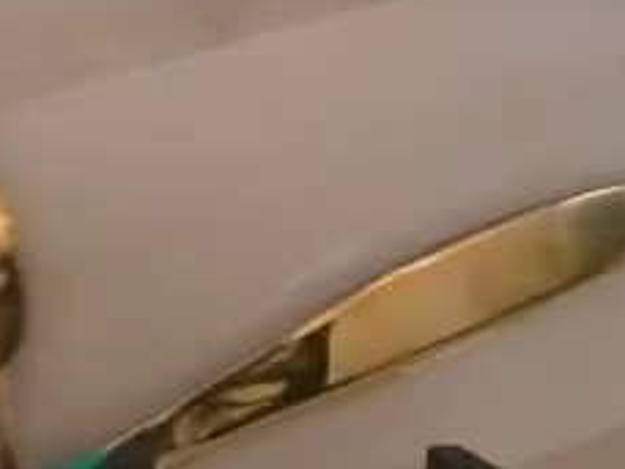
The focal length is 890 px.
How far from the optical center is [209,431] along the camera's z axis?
0.530ft

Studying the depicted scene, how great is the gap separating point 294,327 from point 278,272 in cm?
1.1

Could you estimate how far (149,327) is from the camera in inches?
6.30

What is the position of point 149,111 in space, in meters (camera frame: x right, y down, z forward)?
(-0.030, -0.022, 0.160)

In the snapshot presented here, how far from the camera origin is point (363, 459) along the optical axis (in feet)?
0.563

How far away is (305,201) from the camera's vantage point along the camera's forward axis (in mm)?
169

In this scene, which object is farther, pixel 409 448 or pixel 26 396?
pixel 409 448

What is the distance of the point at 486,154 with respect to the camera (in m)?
0.179

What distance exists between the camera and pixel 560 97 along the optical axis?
18.4cm

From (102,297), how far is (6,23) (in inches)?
1.99

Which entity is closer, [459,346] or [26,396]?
[26,396]

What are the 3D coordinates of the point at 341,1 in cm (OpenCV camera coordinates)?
(0.5, -4.2, 17.1)

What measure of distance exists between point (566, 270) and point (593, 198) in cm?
1.5

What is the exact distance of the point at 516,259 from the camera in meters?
0.180

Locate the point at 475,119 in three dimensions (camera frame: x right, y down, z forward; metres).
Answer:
(0.030, -0.021, 0.179)

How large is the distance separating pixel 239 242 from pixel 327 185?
0.020m

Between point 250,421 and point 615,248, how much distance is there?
81 millimetres

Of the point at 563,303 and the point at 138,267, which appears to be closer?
the point at 138,267

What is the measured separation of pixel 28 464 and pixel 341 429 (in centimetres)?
5.9

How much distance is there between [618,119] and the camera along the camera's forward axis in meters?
0.187

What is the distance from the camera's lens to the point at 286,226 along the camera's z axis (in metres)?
0.168
